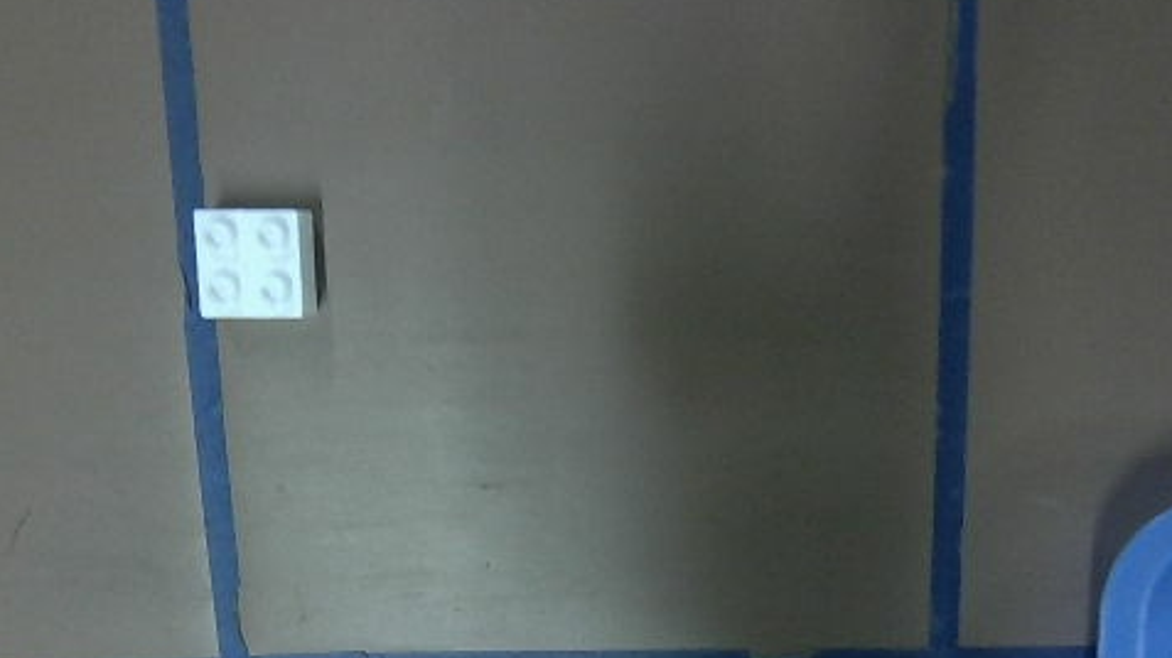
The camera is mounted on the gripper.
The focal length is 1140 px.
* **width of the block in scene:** 37 mm
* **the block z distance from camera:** 364 mm
